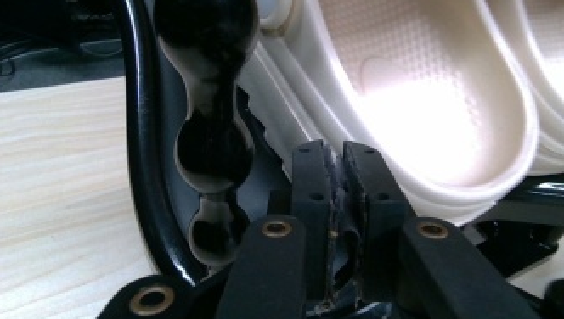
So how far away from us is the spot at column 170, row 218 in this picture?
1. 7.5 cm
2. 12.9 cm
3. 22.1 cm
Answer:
2
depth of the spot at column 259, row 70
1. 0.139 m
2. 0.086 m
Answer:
1
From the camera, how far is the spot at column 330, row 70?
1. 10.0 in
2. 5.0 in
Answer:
2
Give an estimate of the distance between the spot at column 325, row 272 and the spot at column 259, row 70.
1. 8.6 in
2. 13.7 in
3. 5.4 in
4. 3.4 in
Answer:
4
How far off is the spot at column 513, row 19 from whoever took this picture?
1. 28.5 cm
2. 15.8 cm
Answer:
2
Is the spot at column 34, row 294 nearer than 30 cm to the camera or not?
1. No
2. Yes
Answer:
2
